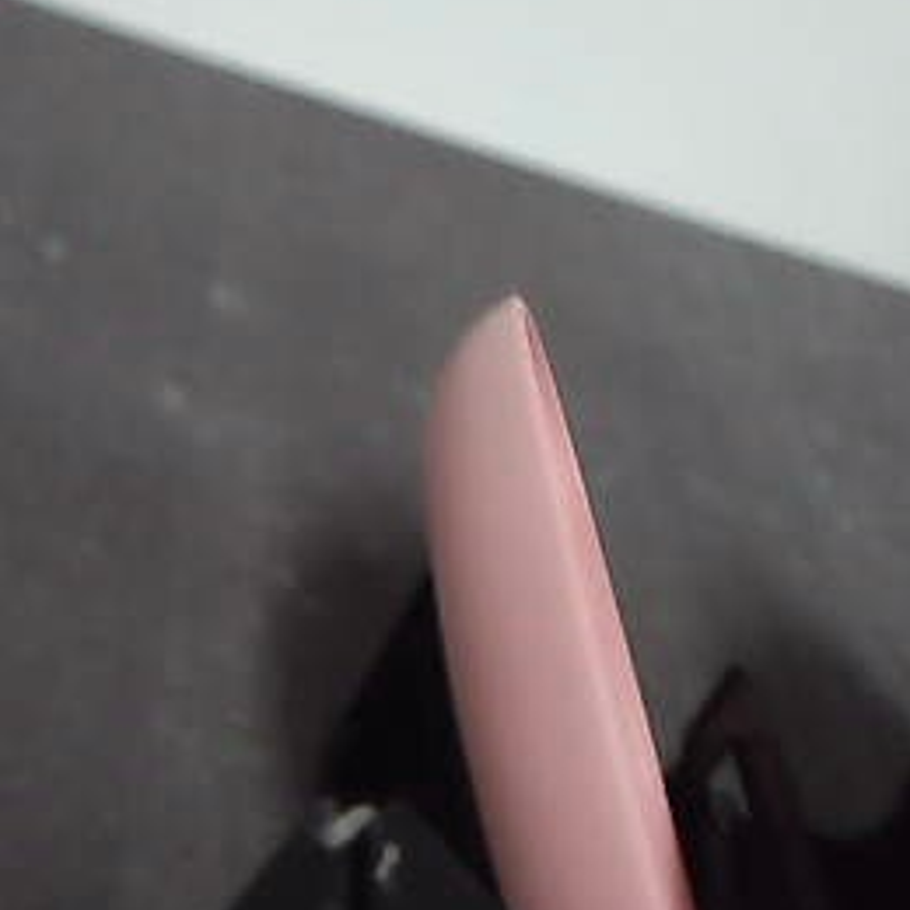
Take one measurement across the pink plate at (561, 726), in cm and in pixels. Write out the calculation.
Actual size ≈ 3.2 cm
Opposite edges: (466, 770), (650, 724)
Size in the image = sqrt((650 - 466)^2 + (770 - 724)^2) = 190 px
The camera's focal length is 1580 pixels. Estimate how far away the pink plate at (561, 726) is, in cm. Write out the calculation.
Depth = focal length * actual size / size in the image = 1580 * 3.2 / 190 = 26.6 cm
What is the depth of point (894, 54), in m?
0.76
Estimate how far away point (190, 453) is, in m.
0.52
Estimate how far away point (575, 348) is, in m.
0.66
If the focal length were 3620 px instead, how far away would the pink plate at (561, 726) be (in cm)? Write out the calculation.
Depth = focal length * actual size / size in the image = 3620 * 3.2 / 190 = 61.0 cm
